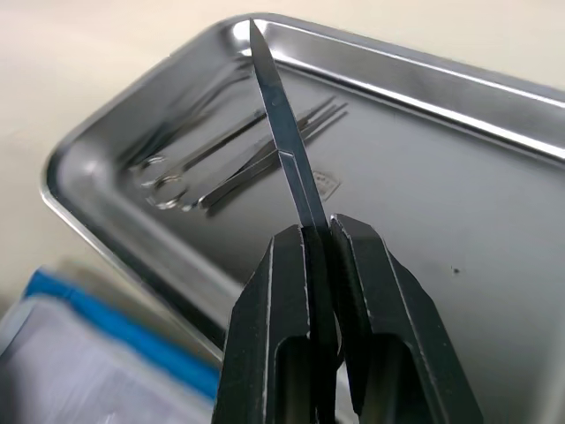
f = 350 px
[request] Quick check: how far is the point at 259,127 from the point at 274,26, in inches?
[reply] ~3.0 inches
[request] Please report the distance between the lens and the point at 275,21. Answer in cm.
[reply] 24.8 centimetres, roughly.
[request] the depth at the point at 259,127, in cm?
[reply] 24.3 centimetres, roughly.
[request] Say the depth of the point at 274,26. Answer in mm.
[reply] The depth is 250 millimetres.
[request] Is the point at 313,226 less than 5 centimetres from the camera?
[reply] No
